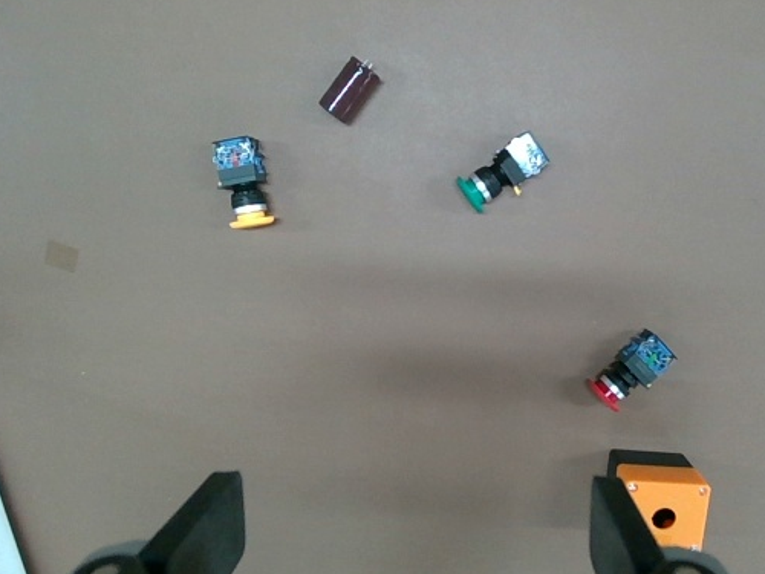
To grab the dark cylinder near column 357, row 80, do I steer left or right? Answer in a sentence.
For alignment with the dark cylinder near column 357, row 80, the direction of travel is left.
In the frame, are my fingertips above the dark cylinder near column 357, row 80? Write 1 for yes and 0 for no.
0.
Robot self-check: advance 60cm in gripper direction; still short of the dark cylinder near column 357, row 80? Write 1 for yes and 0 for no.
0
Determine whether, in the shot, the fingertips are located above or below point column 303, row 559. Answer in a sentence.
The fingertips appear above point column 303, row 559 in the shot.
